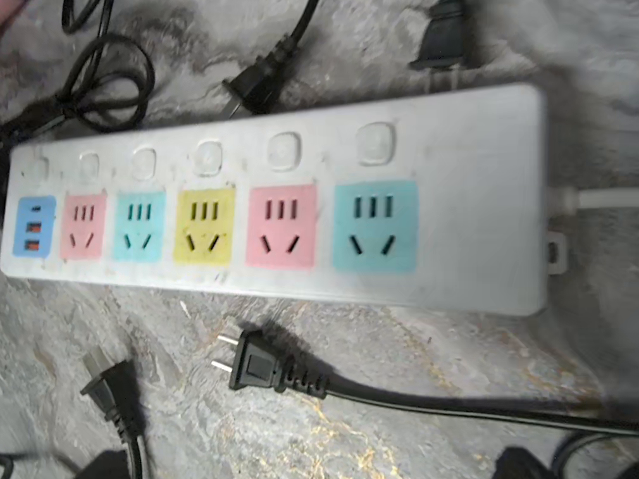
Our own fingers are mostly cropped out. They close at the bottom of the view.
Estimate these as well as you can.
Does the TCP fall short of the loose black plug at 254,369 after 0.14 meters along its heading? True or false?
false
Relative to my fingertips, how far to the side is the loose black plug at 254,369 (m)?
left 0.031 meters
